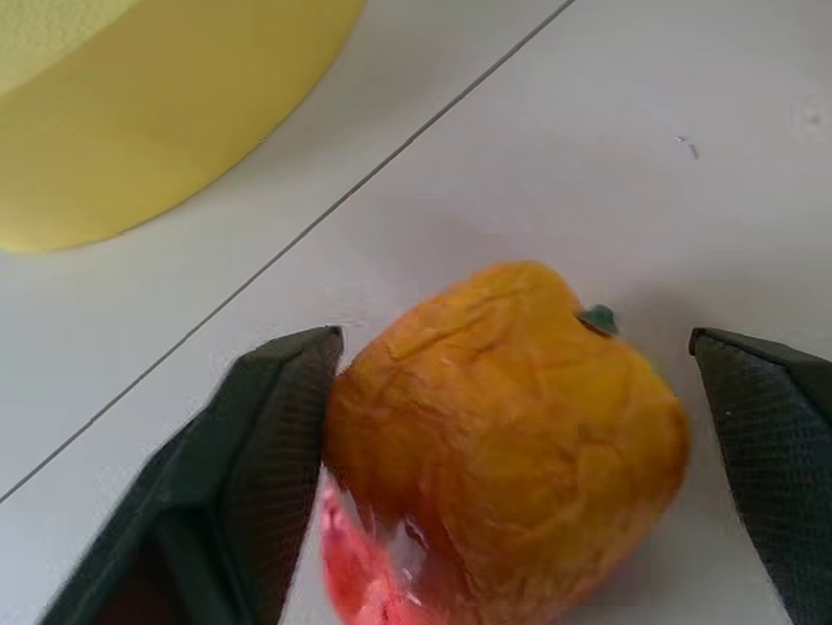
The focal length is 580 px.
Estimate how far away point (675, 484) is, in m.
0.08
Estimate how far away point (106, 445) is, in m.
0.14
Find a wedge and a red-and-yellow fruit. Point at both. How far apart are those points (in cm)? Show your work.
Wedge: pixel (147, 86), depth ≈ 14.3 cm
Red-and-yellow fruit: pixel (500, 449), depth ≈ 6.9 cm
Gap across the image ≈ 11.2 cm
Depth gap = 14.3 − 6.9 = 7.4 cm
Distance = √(gap across the image² + depth gap²) = √(11.2² + 7.4²) = 13.4 cm
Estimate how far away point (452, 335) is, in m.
0.08
